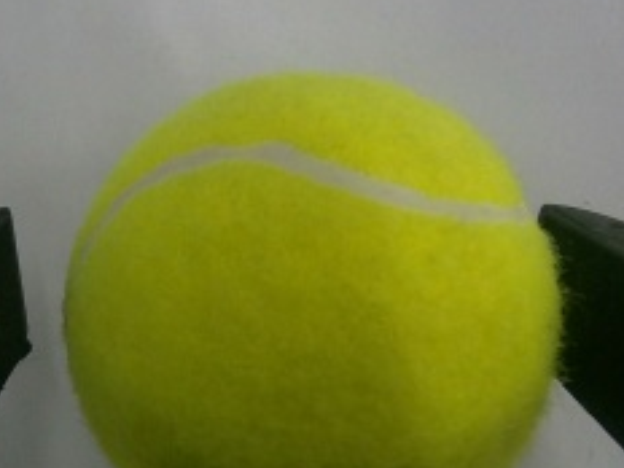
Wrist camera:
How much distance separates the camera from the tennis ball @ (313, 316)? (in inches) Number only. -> 2.3
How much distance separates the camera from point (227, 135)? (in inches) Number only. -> 2.5
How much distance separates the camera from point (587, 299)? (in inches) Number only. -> 3.5
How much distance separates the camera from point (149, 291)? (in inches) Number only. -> 2.4
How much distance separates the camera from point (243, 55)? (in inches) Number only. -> 4.7
